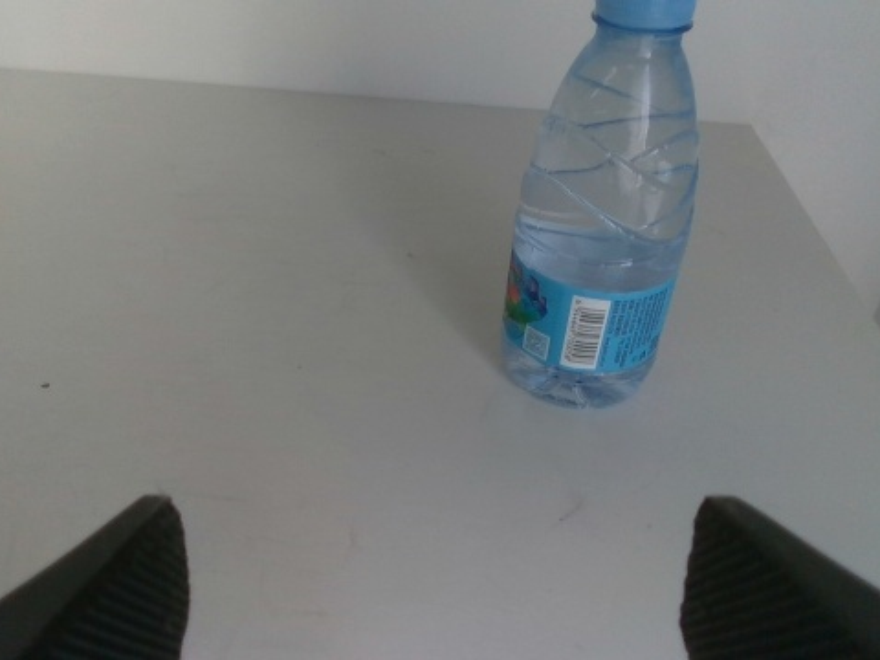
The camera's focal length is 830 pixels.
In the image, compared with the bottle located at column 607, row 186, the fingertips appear lower.
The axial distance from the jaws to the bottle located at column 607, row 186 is 18.1 centimetres.
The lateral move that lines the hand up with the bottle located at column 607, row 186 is 6.5 centimetres to the right.
